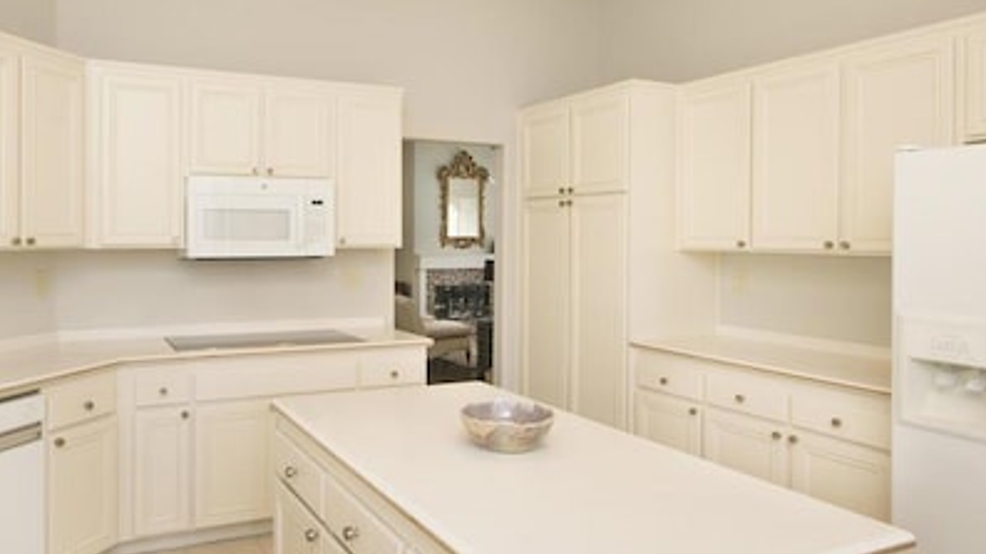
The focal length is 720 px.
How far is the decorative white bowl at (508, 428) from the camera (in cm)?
180.2
